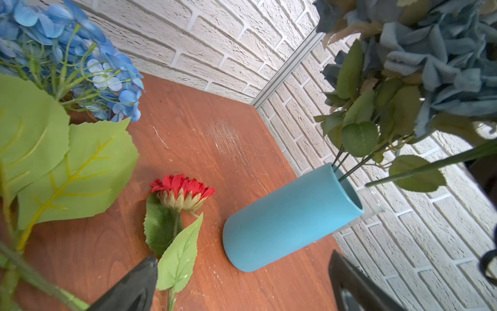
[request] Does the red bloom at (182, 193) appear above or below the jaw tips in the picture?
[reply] In the picture, the red bloom at (182, 193) is above the jaw tips.
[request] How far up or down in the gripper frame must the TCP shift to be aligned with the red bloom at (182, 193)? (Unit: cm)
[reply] You'd move 5.8 cm down.
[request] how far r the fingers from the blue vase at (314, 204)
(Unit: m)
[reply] It's 0.154 m.
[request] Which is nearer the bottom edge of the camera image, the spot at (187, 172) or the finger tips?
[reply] The finger tips are closer to the bottom edge than the spot at (187, 172).
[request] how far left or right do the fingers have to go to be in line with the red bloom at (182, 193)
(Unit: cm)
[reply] 8.4 cm left.
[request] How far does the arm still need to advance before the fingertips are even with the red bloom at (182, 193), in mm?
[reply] Around 138 mm forward.
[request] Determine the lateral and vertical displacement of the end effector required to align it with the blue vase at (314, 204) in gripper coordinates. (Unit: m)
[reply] You'd move 0.091 m right and 0.055 m down.
